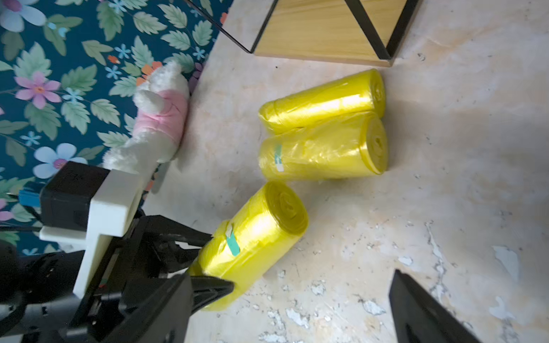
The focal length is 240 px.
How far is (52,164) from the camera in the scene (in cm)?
55.8

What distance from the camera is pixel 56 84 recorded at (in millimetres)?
518

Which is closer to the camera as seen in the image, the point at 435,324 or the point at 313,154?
the point at 435,324

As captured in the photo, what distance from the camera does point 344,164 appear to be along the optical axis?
20.5 cm

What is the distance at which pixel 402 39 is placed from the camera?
24.5 cm

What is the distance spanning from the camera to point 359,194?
23.6cm

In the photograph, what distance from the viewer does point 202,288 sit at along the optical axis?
197mm

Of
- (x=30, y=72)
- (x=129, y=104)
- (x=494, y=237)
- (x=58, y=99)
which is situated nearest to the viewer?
(x=494, y=237)

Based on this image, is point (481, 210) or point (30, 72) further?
point (30, 72)

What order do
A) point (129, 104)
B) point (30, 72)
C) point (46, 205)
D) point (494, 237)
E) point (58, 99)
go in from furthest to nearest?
point (129, 104) → point (58, 99) → point (30, 72) → point (494, 237) → point (46, 205)

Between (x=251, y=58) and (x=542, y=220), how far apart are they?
1.479 feet

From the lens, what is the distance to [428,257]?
0.185 meters

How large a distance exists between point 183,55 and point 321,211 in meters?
0.595

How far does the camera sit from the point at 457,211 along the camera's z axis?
179 mm

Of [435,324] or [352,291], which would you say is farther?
[352,291]

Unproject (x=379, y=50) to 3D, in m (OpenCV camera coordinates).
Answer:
(0.106, -0.114, 0.228)

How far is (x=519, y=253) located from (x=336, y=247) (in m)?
0.131

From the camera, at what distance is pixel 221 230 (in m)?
0.200

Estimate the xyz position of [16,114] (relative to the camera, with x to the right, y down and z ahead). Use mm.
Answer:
(-524, -110, 500)

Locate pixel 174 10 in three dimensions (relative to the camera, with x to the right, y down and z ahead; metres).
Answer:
(-0.259, -0.392, 0.601)

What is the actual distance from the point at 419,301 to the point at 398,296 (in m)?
0.015

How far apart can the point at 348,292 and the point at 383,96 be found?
0.176 metres

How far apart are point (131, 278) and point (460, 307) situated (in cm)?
23.5
